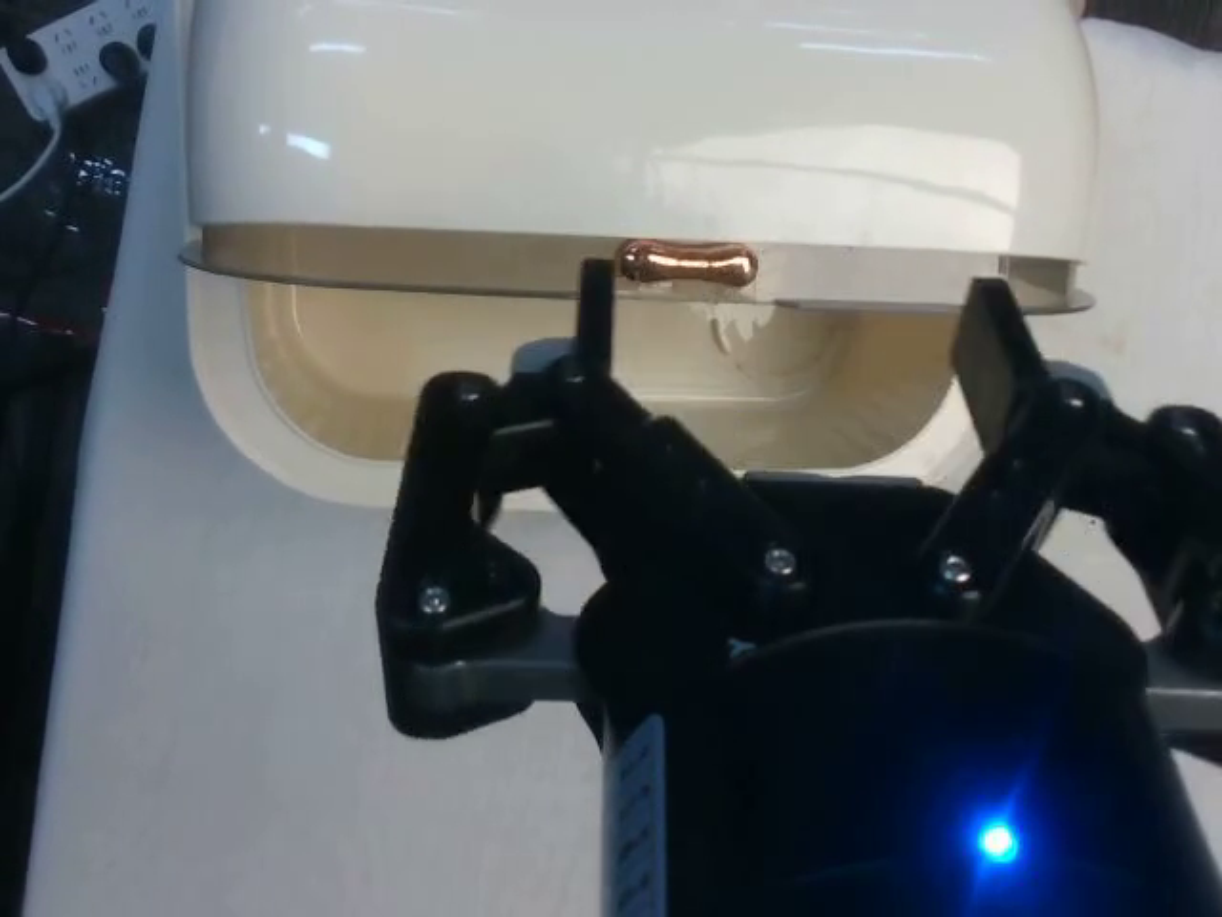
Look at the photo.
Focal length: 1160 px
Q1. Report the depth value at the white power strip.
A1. 124.5 centimeters

